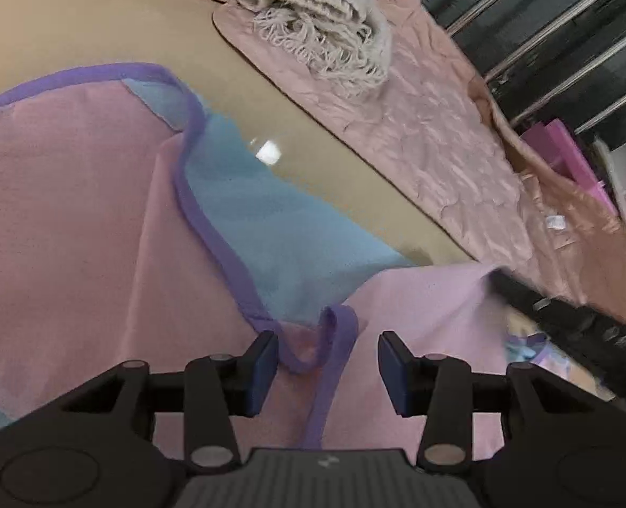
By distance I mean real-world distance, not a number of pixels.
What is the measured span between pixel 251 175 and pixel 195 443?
0.586 feet

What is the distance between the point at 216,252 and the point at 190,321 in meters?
0.038

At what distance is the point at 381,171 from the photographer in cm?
32.2

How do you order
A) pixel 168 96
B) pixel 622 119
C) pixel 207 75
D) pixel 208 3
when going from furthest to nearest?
pixel 622 119
pixel 208 3
pixel 207 75
pixel 168 96

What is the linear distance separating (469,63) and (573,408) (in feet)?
2.669

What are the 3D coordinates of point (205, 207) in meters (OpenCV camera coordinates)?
(-0.053, -0.022, 0.191)

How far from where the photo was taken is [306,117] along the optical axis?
0.980ft

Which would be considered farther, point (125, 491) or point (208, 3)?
point (208, 3)

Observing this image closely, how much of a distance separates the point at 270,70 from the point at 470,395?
0.925ft

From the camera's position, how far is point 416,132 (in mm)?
417

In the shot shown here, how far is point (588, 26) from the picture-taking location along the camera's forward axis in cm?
63.7

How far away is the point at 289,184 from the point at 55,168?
0.137 m

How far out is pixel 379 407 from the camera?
0.629ft

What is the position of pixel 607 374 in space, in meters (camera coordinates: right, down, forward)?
(0.151, 0.064, 0.158)

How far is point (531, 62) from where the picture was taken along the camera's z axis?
0.744 m

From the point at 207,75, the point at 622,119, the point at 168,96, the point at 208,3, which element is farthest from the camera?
the point at 622,119

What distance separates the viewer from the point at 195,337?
15.8 cm

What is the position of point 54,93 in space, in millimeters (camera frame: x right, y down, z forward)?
(-134, -80, 161)

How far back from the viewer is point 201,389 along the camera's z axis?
8.3 cm

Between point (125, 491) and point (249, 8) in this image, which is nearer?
point (125, 491)

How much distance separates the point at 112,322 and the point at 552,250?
544 millimetres

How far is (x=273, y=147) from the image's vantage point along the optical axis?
0.837 ft

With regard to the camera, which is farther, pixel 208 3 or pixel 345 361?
pixel 208 3
